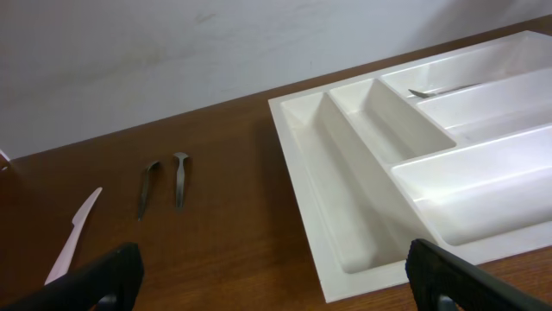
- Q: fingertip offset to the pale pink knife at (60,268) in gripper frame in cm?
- 25.8 cm to the left, then 19.3 cm down, then 16.6 cm forward
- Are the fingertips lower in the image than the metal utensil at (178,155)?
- Yes
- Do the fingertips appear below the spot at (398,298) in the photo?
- No
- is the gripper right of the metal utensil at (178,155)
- Yes
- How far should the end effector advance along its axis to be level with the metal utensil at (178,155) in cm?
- 35.6 cm
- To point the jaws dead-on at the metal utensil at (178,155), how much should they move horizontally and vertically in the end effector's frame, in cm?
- 16.7 cm to the left, then 13.5 cm down
